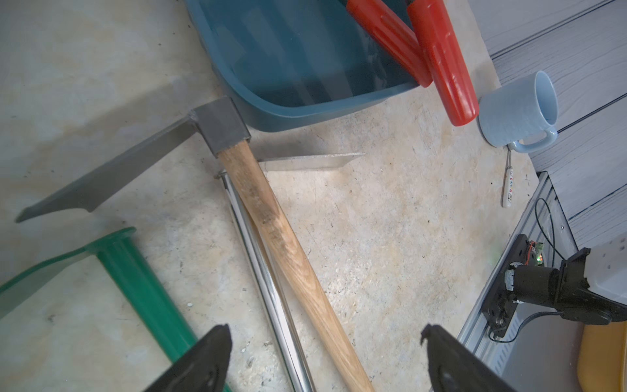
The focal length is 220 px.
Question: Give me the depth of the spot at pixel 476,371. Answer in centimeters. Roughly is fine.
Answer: I'd estimate 7 cm.

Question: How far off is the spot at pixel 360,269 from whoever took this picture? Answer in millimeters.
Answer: Roughly 271 mm from the viewpoint.

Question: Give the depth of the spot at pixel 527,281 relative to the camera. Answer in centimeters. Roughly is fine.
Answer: Somewhere near 37 cm.

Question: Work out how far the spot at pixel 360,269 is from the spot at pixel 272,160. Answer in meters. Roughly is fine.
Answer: Roughly 0.16 m.

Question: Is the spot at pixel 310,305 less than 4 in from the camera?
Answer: No

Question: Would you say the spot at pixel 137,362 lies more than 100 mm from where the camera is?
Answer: Yes

